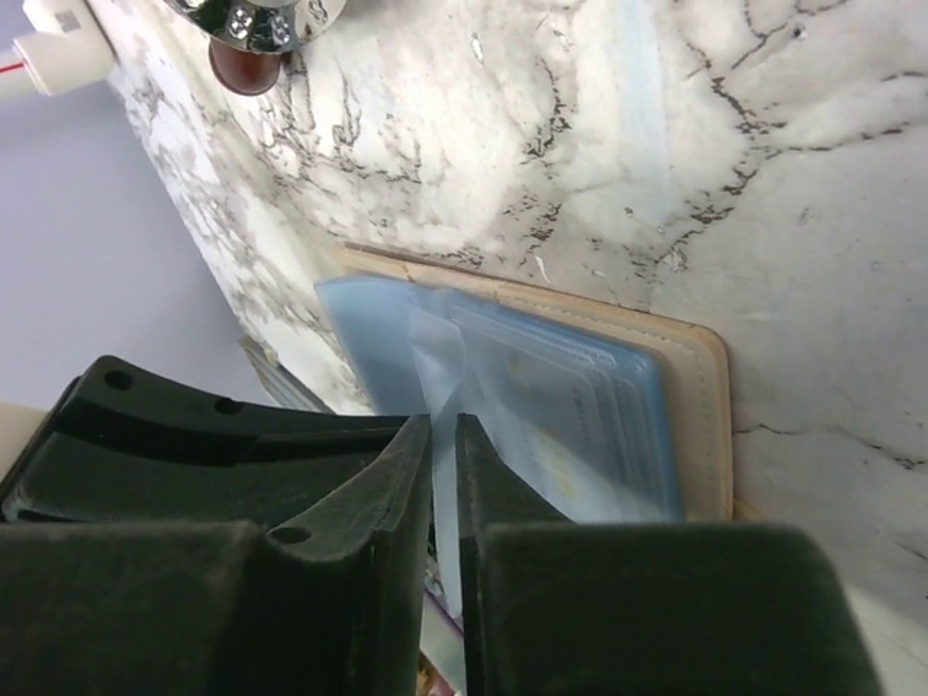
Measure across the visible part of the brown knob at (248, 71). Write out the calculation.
Actual size ≈ 1.9 cm
Opposite edges: (211, 63), (277, 79)
Apparent size = √((277 − 211)² + (79 − 63)²) = 68 px
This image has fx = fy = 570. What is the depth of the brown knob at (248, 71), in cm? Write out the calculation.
Distance from the camera = focal length × actual size ÷ apparent size = 570 × 1.9 ÷ 68 = 15.9 cm
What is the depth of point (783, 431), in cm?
9.8
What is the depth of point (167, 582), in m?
0.03
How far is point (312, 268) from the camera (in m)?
0.27
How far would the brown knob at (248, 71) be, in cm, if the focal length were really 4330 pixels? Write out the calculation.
Distance from the camera = focal length × actual size ÷ apparent size = 4330 × 1.9 ÷ 68 = 121.0 cm
